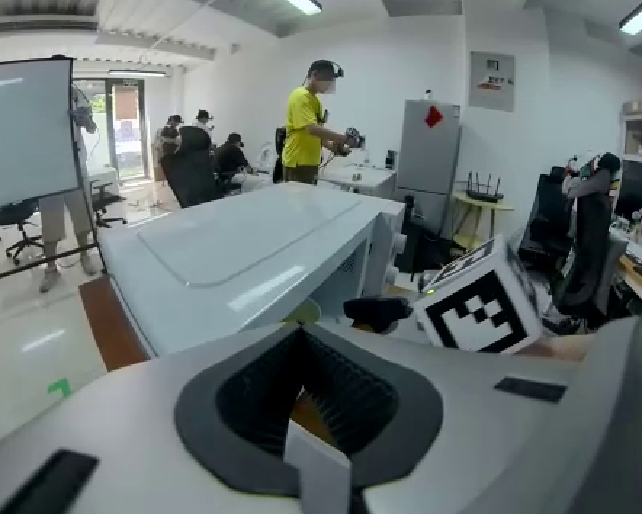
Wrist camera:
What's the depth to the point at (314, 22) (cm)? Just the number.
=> 198.0
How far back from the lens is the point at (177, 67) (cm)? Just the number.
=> 327.4
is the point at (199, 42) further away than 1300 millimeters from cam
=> Yes.
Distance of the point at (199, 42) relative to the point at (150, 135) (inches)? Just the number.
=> 95.6
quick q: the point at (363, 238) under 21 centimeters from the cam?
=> No.
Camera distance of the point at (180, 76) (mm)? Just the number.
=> 3440
